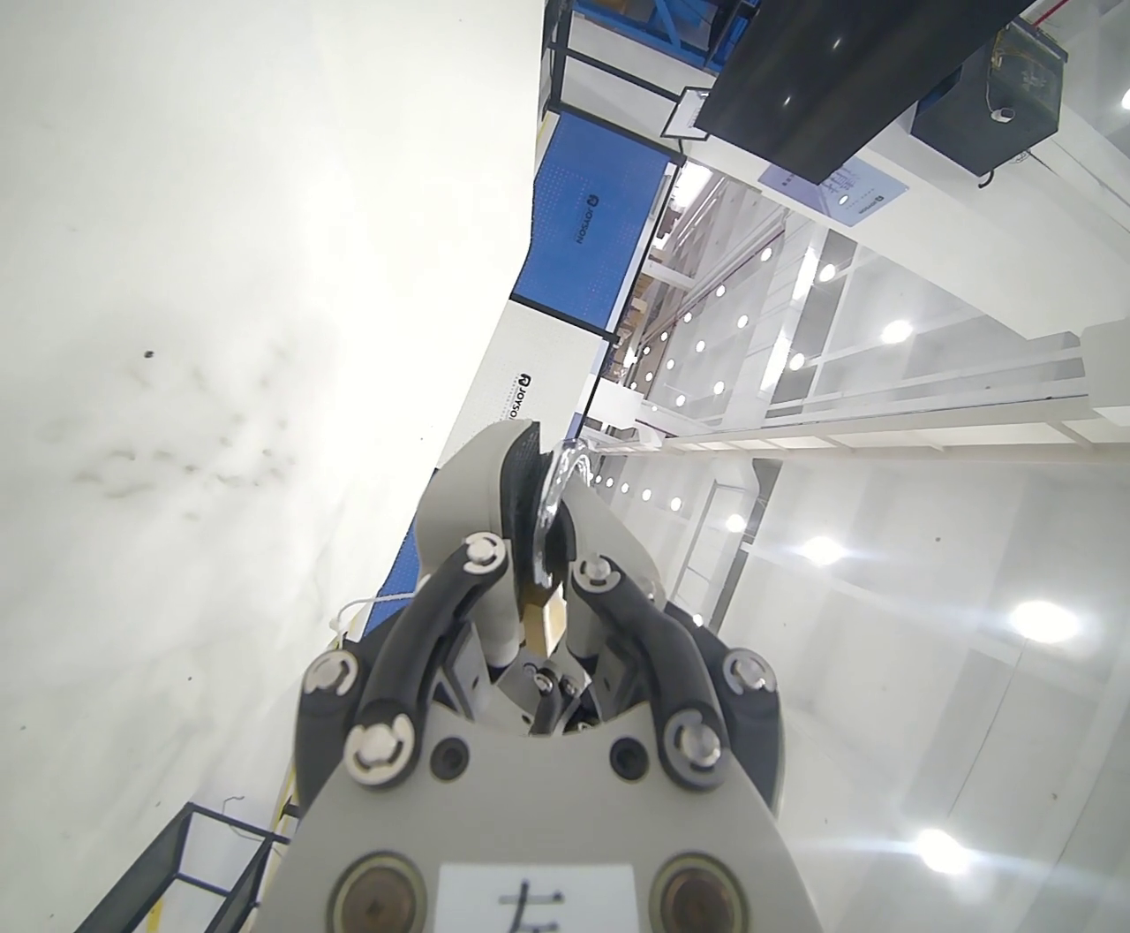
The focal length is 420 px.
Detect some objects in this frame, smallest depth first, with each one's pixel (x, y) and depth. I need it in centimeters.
- blue partition panel: [596, 188]; 319.0 cm
- white partition panel: [537, 366]; 325.7 cm

